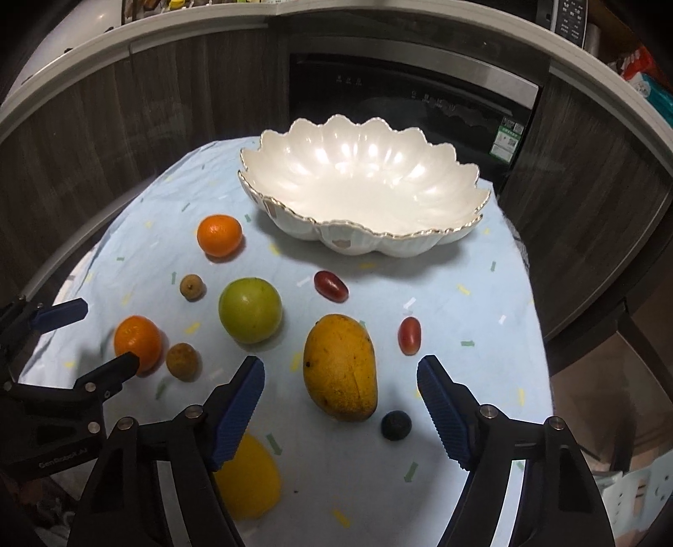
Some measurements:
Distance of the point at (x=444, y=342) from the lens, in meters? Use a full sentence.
The point at (x=444, y=342) sits 0.202 m from the camera.
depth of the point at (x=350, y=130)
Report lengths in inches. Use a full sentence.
The camera sees the point at (x=350, y=130) at a depth of 13.5 in.
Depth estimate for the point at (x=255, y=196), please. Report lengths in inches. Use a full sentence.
The camera sees the point at (x=255, y=196) at a depth of 8.4 in.
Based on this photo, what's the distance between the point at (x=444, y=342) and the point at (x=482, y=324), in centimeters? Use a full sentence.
The distance from the point at (x=444, y=342) to the point at (x=482, y=324) is 4.6 cm.
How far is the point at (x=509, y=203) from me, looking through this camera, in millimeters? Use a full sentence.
Relative to the camera, the point at (x=509, y=203) sits at a depth of 421 mm.
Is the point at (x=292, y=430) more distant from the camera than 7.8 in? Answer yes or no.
No
